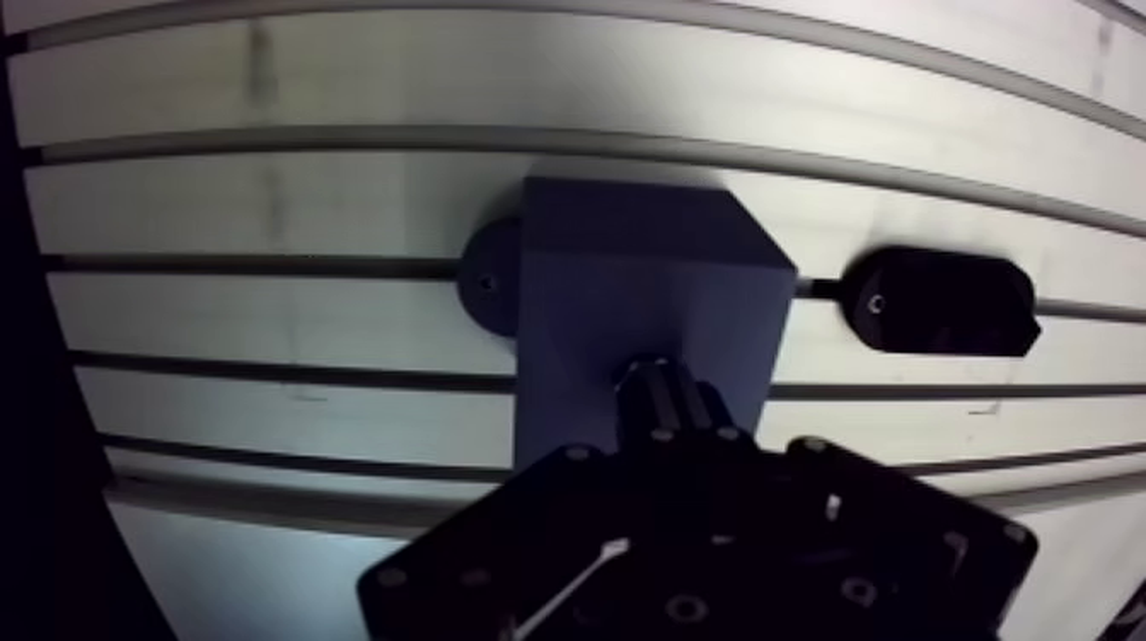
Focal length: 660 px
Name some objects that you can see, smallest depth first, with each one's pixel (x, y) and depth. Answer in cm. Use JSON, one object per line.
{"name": "dark blue box", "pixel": [614, 273], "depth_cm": 16.7}
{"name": "dark blue round part", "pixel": [488, 277], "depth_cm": 23.1}
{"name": "black plastic part", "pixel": [892, 299], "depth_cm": 23.8}

